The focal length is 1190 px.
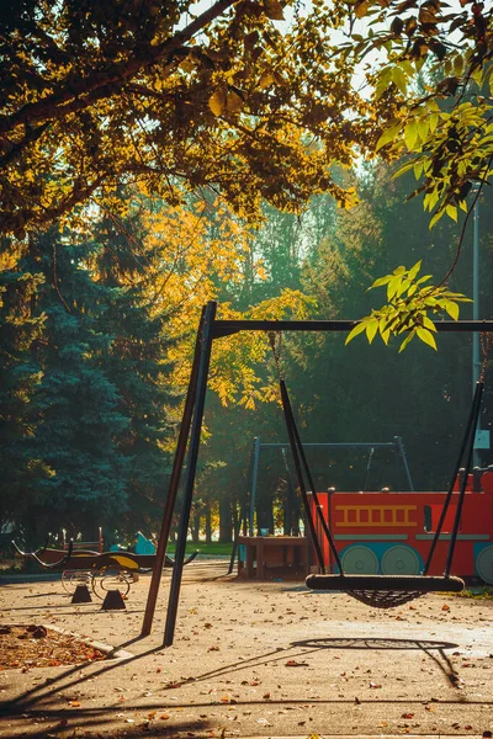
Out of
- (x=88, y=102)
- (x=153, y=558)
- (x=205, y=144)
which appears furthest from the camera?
(x=153, y=558)

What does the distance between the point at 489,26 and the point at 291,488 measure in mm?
20403

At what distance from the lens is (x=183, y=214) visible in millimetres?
21172

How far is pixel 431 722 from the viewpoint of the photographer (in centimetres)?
716

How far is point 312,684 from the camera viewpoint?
8.92 m

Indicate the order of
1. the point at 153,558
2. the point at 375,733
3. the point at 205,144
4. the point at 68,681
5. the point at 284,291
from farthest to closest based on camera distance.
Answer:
the point at 284,291, the point at 153,558, the point at 205,144, the point at 68,681, the point at 375,733

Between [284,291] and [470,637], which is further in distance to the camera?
[284,291]

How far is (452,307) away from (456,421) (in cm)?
3409

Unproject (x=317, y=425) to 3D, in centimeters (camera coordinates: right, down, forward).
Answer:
(255, 202, 4272)

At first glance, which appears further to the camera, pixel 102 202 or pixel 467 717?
pixel 102 202

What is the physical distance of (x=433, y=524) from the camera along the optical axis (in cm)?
2320

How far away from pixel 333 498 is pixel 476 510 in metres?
2.64

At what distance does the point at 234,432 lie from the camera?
54031 millimetres

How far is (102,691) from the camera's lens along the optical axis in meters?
8.58

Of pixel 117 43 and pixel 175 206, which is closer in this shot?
pixel 117 43

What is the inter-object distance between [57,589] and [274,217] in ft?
152

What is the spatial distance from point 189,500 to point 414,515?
1081cm

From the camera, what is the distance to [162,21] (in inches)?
413

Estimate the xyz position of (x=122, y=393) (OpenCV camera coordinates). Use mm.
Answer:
(-3898, 756, 37406)

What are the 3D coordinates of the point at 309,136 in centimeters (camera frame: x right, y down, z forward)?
(81, -297, 1512)

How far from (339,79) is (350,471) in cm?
2801

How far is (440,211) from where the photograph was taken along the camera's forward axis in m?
6.33

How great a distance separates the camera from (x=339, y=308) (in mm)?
43156
